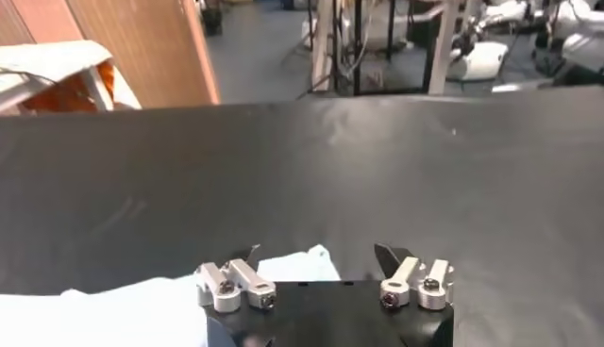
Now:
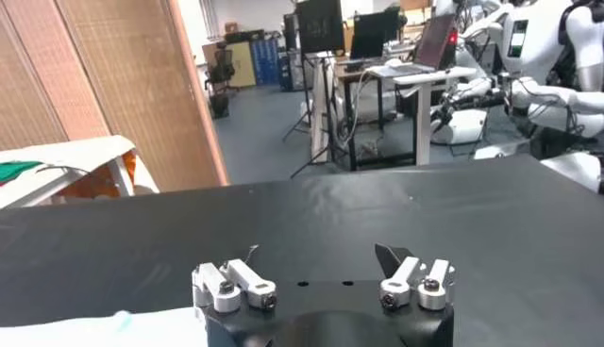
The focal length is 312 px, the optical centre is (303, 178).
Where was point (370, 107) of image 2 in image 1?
[378, 34]
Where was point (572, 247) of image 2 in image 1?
out of view
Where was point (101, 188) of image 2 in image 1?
[75, 102]
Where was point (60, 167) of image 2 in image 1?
[18, 73]
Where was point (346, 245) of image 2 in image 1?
[373, 189]
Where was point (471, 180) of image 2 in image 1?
[529, 116]
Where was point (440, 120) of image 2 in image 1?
[459, 50]
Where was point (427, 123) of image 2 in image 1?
[446, 51]
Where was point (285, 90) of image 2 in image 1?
[286, 8]
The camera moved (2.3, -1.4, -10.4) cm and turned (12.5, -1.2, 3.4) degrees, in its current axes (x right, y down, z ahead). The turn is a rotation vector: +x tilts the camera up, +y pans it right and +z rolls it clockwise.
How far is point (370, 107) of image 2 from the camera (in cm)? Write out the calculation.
Match in image 1: (378, 34)
Lens distortion: small
With the camera's turn undone = (378, 34) rotated by (-12.5, 1.2, -3.4) degrees = (373, 106)
Shift in x = 373 - 370 = 3 px, too small to triangulate
Estimated depth ~ 372.7 cm
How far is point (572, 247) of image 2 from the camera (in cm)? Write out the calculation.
Match in image 1: out of view, so can't triangulate
Estimated depth ~ 34.5 cm
